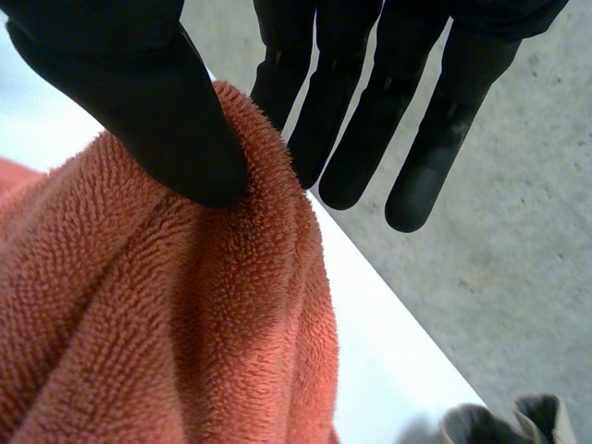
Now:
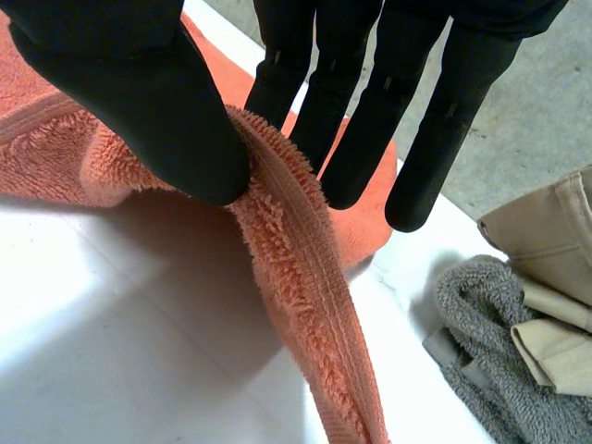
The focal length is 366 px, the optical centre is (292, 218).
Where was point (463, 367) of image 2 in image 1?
out of view
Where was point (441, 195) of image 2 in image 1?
[426, 334]
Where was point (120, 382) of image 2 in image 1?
out of view
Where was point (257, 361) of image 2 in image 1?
out of view
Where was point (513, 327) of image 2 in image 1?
out of view
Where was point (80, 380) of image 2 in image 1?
out of view
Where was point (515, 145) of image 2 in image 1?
[499, 306]
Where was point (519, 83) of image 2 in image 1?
[508, 254]
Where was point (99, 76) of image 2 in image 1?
on the gripper
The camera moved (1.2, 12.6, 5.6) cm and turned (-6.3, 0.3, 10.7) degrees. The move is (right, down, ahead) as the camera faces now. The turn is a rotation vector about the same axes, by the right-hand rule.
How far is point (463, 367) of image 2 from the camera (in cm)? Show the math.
In image 1: out of view, so can't triangulate
Depth by eye: about 22.8 cm
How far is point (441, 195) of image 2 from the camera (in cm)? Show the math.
In image 1: (426, 334)
Lens distortion: small
Without the rotation = (426, 334) rotated by (6.3, -0.3, -10.7) degrees = (436, 265)
Disparity in y = 265 - 195 = 70 px
Pixels from centre = 265 - 218 = 47 px
Depth = (focal length * move down - pixels from centre * move ahead) / disparity = (366 * 12.6 - 47 * 5.6) / 70 = (4611.6 - 263.2) / 70 = 4348.4 / 70 = 62.1 cm
